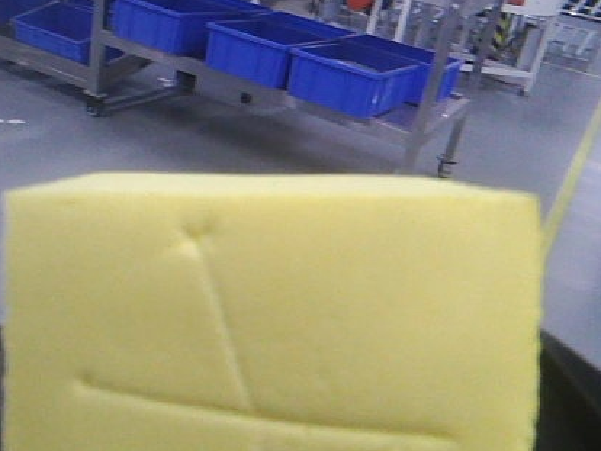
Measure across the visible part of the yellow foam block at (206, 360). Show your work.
True size ≈ 6.0 cm
Edge pixels: (6, 359), (537, 364)
Size in the image = sqrt((537 - 6)^2 + (364 - 359)^2) = 531 px
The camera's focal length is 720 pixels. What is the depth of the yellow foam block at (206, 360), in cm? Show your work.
Distance = focal length * true size / size in the image = 720 * 6.0 / 531 = 8.1 cm
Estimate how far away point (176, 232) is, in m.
0.078
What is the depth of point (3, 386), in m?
0.084
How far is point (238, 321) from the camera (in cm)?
7.7
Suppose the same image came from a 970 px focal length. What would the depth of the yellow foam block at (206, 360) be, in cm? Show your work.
Distance = focal length * true size / size in the image = 970 * 6.0 / 531 = 11.0 cm
